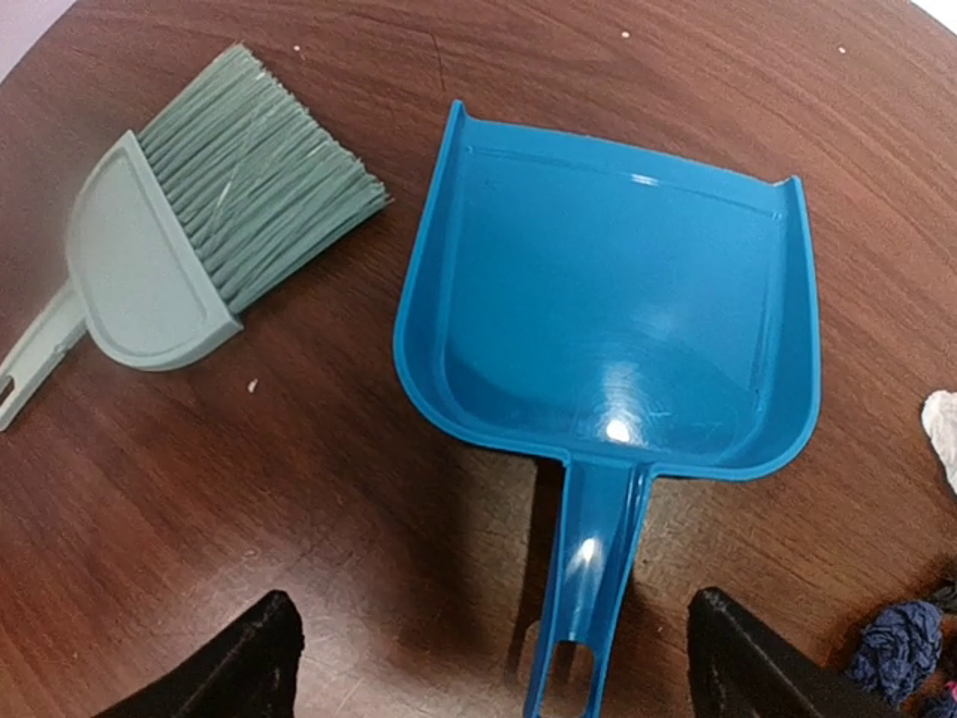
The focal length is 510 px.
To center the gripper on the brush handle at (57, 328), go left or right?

left

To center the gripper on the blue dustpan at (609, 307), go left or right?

right

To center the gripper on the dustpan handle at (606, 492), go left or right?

right

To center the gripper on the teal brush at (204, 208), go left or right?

left

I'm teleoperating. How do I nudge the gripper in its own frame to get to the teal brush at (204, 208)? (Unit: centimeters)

left 10.2 cm, up 7.2 cm and forward 10.1 cm

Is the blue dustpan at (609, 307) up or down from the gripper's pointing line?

up

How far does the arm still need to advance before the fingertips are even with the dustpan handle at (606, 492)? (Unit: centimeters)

2.8 cm

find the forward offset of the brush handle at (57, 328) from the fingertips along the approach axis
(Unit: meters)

0.078 m

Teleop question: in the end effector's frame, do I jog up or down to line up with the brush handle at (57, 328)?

up

